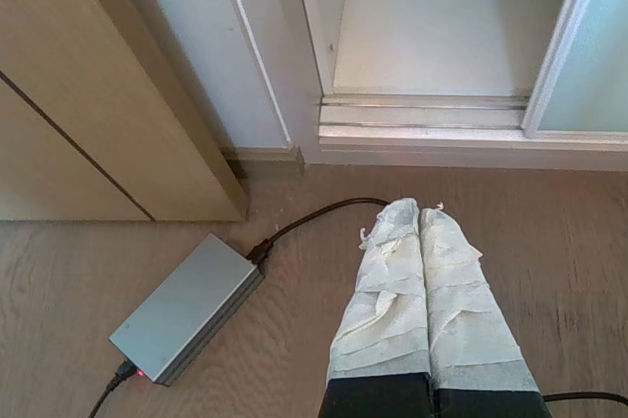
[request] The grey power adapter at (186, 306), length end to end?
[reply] 211 mm
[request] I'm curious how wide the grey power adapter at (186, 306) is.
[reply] 110 mm
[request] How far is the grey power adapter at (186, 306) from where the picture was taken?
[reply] 691 mm
